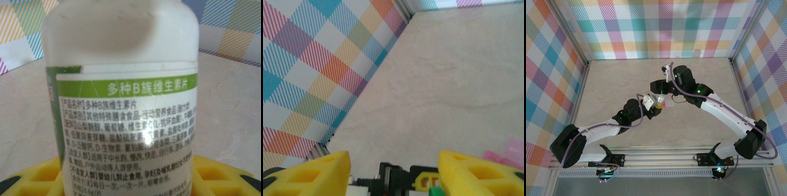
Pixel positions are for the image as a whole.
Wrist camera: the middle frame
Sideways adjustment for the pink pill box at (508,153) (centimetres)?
Right: 22.4 cm
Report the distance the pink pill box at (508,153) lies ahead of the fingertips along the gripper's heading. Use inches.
6.4 in
